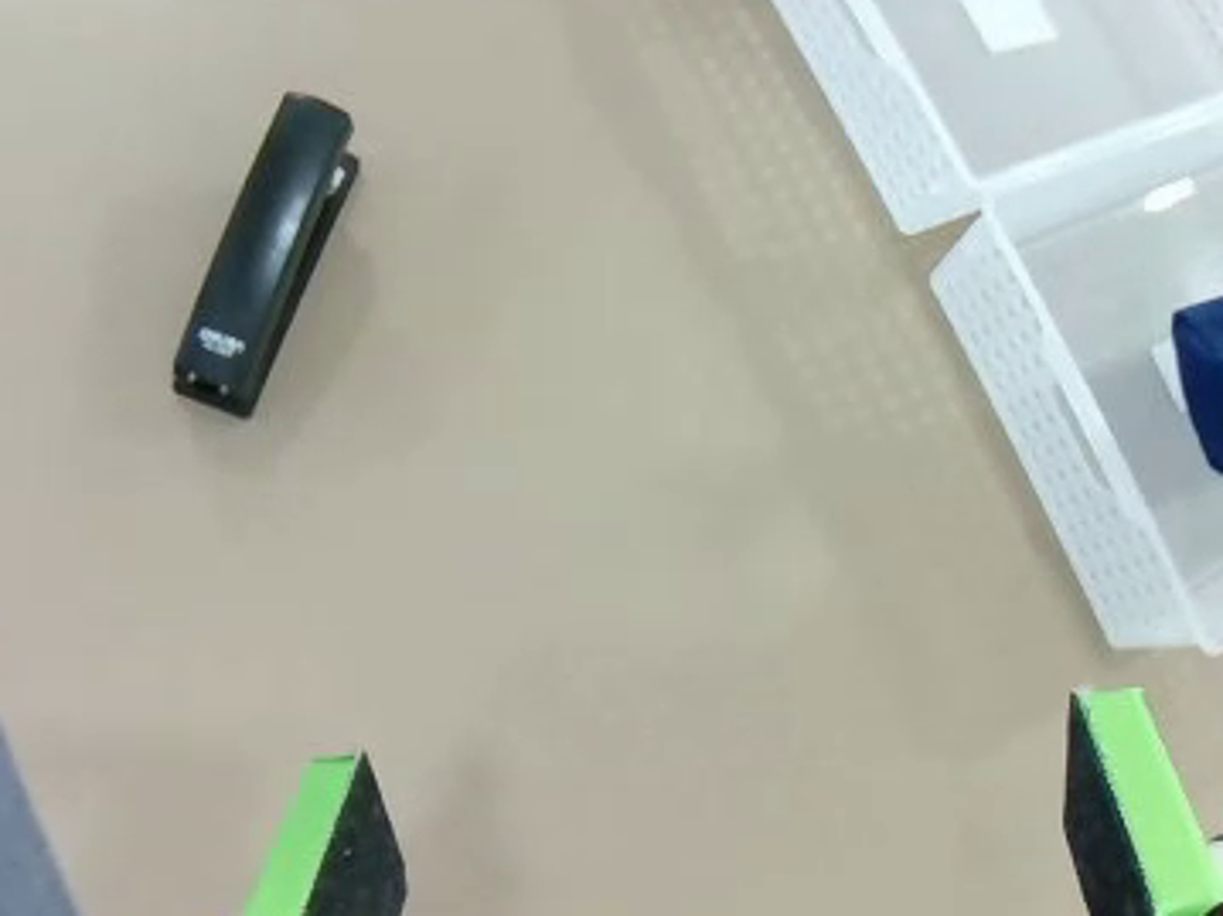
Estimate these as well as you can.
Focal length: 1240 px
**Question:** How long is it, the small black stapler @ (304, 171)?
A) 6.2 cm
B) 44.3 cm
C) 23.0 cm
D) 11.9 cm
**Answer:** D)

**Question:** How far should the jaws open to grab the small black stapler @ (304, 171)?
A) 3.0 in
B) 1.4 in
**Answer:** B)

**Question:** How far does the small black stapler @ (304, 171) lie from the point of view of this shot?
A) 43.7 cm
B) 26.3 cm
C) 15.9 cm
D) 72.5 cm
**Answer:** A)

